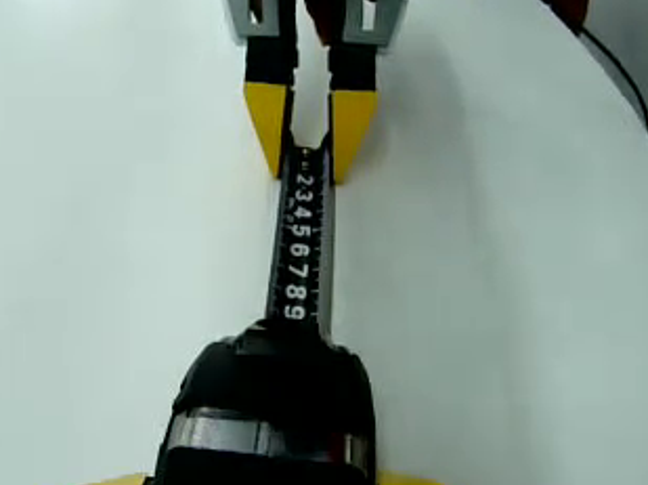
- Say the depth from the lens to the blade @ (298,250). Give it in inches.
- The blade @ (298,250) sits about 7.5 inches away.
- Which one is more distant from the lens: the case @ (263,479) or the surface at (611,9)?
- The surface at (611,9), by depth.
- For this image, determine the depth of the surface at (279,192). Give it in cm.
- Close to 22.1 centimeters.
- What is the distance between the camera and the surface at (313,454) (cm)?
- I'd estimate 7.2 centimeters.
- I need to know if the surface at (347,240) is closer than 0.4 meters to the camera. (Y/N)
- Y
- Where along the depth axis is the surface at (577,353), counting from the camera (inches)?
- About 7.1 inches.
